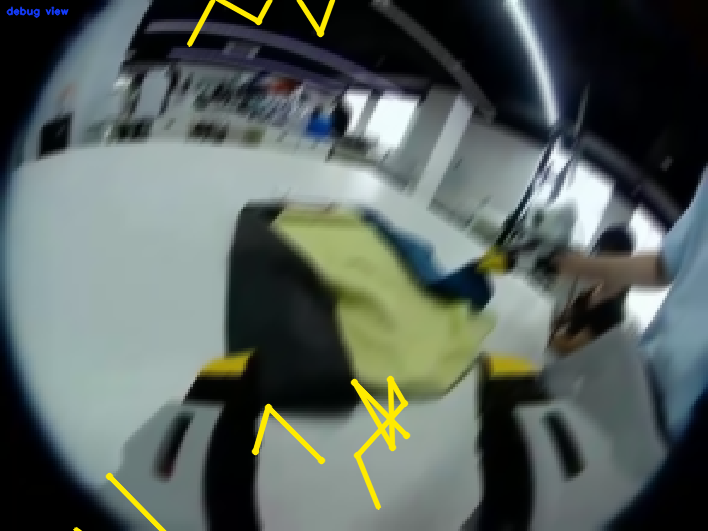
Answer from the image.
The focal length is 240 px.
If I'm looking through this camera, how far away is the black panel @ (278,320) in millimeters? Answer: 193
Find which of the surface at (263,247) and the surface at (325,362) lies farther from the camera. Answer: surface at (263,247)
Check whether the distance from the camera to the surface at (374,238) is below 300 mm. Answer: No.
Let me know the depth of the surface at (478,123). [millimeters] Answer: 4127
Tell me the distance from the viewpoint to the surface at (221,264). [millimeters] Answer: 246
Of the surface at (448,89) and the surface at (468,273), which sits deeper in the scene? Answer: surface at (448,89)
